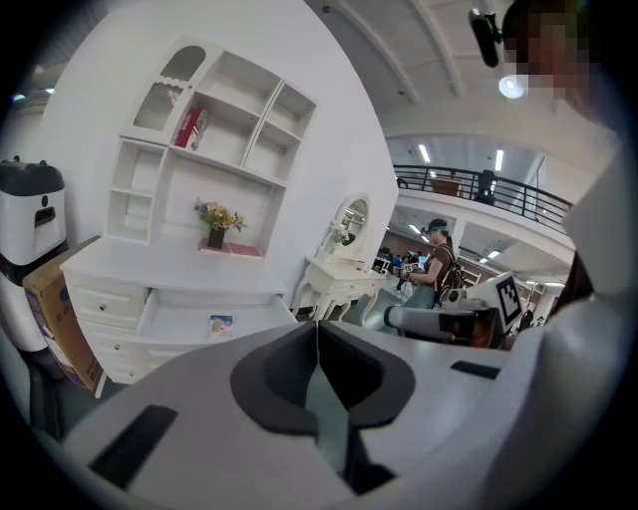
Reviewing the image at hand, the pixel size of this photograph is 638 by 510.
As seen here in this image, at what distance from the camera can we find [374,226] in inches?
81.83

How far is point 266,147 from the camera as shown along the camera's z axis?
3.029ft

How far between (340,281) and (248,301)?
2.545 feet

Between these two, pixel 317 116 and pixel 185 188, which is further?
pixel 317 116

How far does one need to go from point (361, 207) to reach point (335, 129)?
0.91 m

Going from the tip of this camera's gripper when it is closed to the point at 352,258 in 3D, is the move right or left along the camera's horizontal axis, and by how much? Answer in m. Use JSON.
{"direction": "right", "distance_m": 0.407}

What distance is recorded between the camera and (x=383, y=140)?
1.62m

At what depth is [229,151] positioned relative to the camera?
796 millimetres

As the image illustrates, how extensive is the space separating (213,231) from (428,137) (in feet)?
19.31

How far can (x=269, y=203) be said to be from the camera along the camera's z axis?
108.0 centimetres

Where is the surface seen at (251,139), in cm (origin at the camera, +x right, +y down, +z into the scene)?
(-36.2, -60.8, 66.9)

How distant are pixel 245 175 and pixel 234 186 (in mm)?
111

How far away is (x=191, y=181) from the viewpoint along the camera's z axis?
2.402ft

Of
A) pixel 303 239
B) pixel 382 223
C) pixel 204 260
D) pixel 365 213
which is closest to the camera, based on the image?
pixel 204 260

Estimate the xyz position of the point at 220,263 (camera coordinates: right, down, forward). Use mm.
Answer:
(-514, 65, 712)

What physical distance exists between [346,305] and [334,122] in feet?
6.65

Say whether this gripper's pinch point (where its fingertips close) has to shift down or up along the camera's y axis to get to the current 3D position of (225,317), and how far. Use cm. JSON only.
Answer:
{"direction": "down", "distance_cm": 21.3}

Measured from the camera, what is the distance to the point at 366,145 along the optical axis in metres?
1.47

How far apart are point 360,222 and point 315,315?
1217 mm

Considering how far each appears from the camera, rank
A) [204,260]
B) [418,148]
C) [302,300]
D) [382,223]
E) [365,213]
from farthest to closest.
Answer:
[418,148]
[382,223]
[365,213]
[302,300]
[204,260]

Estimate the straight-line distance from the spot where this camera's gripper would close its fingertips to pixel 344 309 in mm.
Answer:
1887

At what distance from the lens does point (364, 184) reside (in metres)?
1.67

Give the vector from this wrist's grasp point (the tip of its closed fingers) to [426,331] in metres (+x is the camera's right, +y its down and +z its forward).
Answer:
(0.105, 0.031, 0.017)

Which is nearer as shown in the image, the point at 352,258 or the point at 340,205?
the point at 340,205

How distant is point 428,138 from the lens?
11.252ft

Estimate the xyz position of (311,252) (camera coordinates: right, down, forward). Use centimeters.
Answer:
(-7.0, 1.3, 153.0)

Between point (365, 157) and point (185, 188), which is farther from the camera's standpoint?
point (365, 157)
